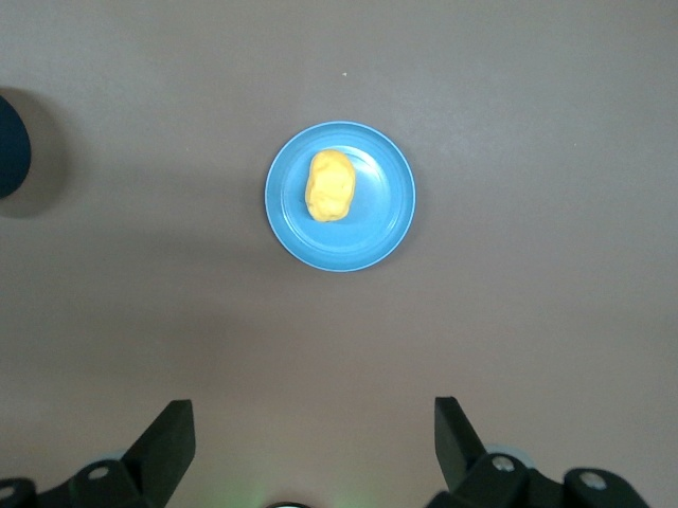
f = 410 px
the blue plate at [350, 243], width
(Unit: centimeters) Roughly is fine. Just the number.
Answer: 20
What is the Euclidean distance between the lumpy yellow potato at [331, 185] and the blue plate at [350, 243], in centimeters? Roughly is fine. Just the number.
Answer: 10
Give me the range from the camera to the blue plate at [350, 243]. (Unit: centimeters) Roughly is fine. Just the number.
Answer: 57
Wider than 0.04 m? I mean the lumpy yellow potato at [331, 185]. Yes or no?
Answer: Yes.
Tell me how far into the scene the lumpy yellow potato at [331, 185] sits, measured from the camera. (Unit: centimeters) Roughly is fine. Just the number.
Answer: 51
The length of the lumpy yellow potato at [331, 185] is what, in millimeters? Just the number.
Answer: 91
